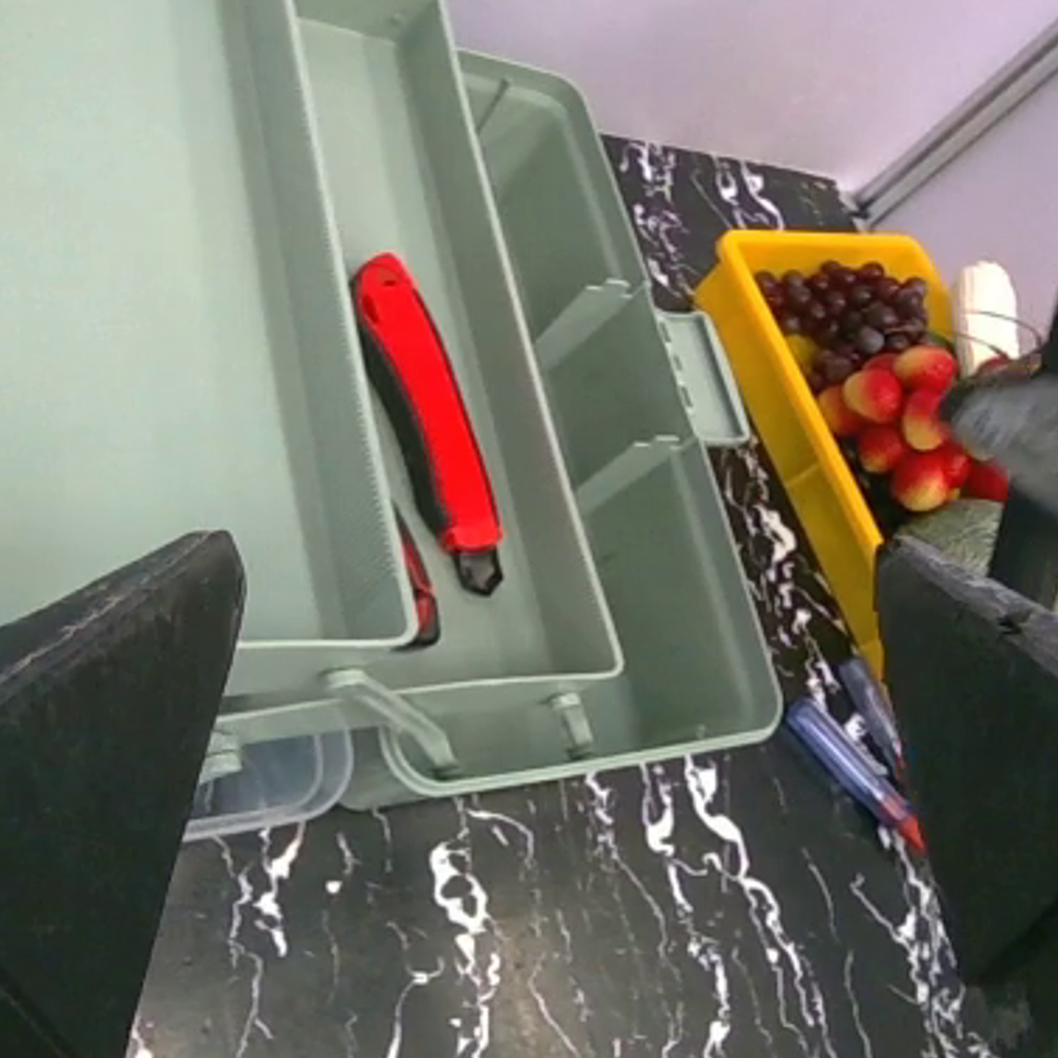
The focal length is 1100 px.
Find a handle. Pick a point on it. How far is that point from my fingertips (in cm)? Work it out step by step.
Where the fingertips would meet: pixel (548, 562), depth ≈ 14.9 cm
Handle: pixel (405, 355), depth ≈ 48.0 cm
Ahead = object depth − fingertip depth = 48.0 − 14.9 = 33.1 cm
Right of the fingertips ≈ -6.7 cm
Down from the fingertips ≈ -4.8 cm
Straight-line distance = √(ahead² + right² + down²) = √(33.1² + (-6.7)² + (-4.8)²) = 34.1 cm
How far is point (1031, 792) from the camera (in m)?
0.10
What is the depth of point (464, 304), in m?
0.53
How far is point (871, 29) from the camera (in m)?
0.87
